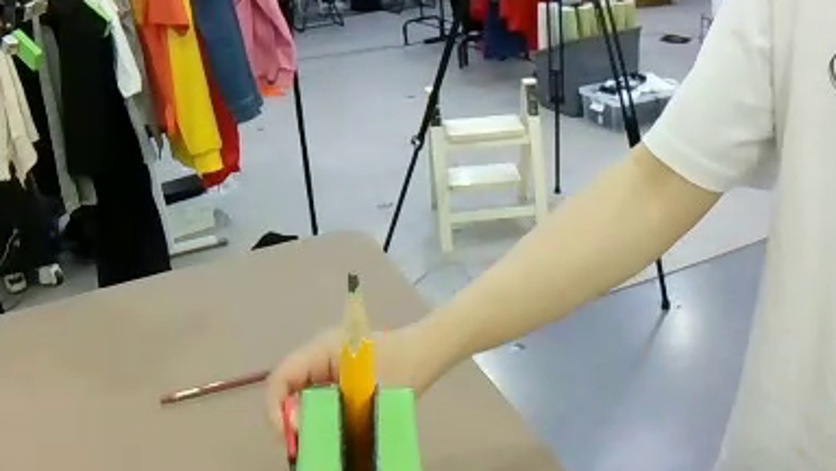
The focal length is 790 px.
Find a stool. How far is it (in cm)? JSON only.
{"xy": [510, 129], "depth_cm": 299.1}
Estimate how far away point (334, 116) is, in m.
4.652
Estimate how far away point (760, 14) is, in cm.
50.5
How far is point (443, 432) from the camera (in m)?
0.743
